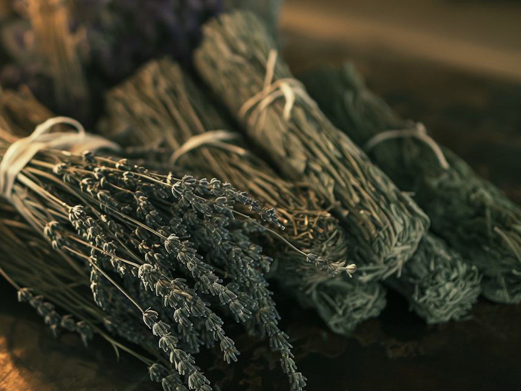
What's nearer the camera in this picture, the spot at x=78, y=96 or the bunch of dried grass seen at x=331, y=167? Format: JSON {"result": "bunch of dried grass seen at x=331, y=167"}
depth check: the spot at x=337, y=79 vs the spot at x=372, y=266, which is farther
Format: JSON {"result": "spot at x=337, y=79"}
What's the depth to the bundle of dried herbs seen at x=113, y=241? Report lengths in cm. No need to be exact. Format: JSON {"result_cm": 46}
Let me know the depth of the spot at x=448, y=276. Report lengths in cm. No need to be exact. Format: JSON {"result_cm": 47}
